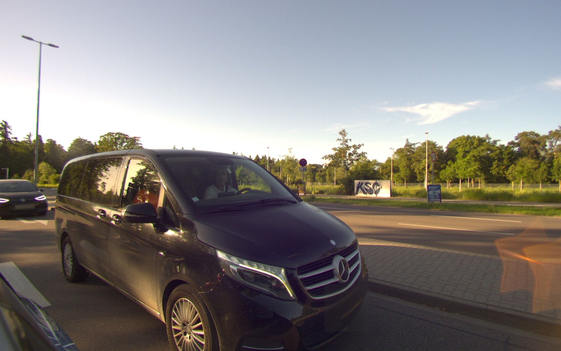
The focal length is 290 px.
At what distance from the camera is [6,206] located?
11705 mm

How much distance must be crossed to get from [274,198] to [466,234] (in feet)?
21.5

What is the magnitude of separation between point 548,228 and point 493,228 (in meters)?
1.66

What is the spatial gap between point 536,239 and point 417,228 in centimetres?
261

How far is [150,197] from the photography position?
116 inches

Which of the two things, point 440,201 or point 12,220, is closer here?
point 12,220

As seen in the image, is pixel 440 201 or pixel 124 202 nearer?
pixel 124 202

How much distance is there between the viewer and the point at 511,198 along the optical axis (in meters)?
20.0

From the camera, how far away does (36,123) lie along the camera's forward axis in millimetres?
22973

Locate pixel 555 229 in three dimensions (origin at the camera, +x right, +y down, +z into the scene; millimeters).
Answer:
(8131, 1541, 8473)

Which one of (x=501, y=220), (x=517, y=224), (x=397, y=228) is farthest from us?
(x=501, y=220)

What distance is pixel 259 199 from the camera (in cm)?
322

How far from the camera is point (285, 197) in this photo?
12.2 ft

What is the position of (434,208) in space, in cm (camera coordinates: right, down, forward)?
(824, 173, 1513)

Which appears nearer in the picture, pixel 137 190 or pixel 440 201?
pixel 137 190

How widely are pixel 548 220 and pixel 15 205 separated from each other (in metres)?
20.4

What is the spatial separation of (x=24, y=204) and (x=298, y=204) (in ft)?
45.2

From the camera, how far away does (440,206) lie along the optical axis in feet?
50.6

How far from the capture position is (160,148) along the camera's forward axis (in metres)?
3.73

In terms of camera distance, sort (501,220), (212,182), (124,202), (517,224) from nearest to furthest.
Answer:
(124,202)
(212,182)
(517,224)
(501,220)

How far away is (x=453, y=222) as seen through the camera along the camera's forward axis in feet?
32.3

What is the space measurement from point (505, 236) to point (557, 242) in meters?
0.93

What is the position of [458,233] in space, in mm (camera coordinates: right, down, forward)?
(4821, 1508, 7686)
